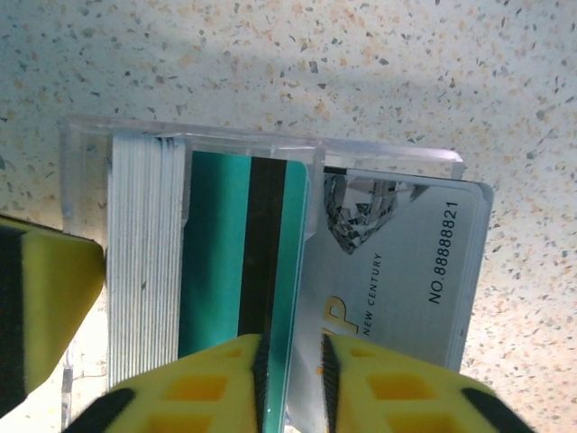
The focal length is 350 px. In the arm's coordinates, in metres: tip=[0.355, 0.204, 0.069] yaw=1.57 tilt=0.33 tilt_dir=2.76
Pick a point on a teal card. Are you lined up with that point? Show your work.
Teal card: at (226, 262)
Spot straight below the gripper: (294, 351)
Offset right in the image ~ -0.017 m
Offset up in the image ~ 0.023 m
Image right, in the arm's axes = (cos(yaw), sin(yaw)) = (cos(1.57), sin(1.57)) = (0.001, 1.000)
Image up, in the arm's axes = (-sin(yaw), cos(yaw)) = (-1.000, 0.001)
Move = offset right * image right + offset up * image up = -0.017 * (0.001, 1.000) + 0.023 * (-1.000, 0.001) = (-0.023, -0.017) m
New position = tip + move = (0.355, 0.204) + (-0.023, -0.017) = (0.332, 0.187) m
Length of the move = sqrt((-0.023)**2 + (-0.017)**2) = 0.029 m
Lined up (within 0.02 m)? 0.029 >= 0.02, so no
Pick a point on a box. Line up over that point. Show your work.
Box: at (226, 135)
Spot straight below the gripper: (294, 351)
Offset right in the image ~ -0.019 m
Offset up in the image ~ 0.060 m
Image right, in the arm's axes = (cos(yaw), sin(yaw)) = (cos(1.57), sin(1.57)) = (0.001, 1.000)
Image up, in the arm's axes = (-sin(yaw), cos(yaw)) = (-1.000, 0.001)
Move = offset right * image right + offset up * image up = -0.019 * (0.001, 1.000) + 0.060 * (-1.000, 0.001) = (-0.060, -0.019) m
New position = tip + move = (0.355, 0.204) + (-0.060, -0.019) = (0.295, 0.185) m
Length of the move = sqrt((-0.060)**2 + (-0.019)**2) = 0.063 m
Lined up before the move (within 0.02 m)? 0.063 >= 0.02, so no
